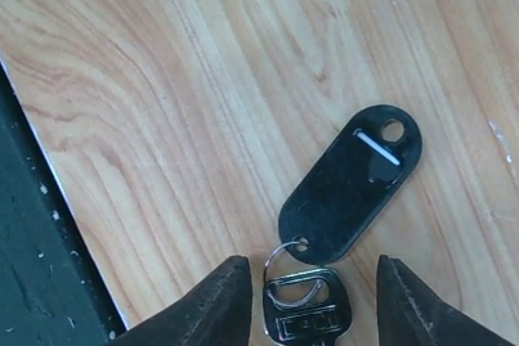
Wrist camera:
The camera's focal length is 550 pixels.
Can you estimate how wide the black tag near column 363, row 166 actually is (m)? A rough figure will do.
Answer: 0.02 m
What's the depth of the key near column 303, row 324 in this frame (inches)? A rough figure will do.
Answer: 6 in
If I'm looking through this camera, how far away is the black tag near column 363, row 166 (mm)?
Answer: 151 mm
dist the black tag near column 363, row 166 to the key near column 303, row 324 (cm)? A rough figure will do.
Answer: 5 cm
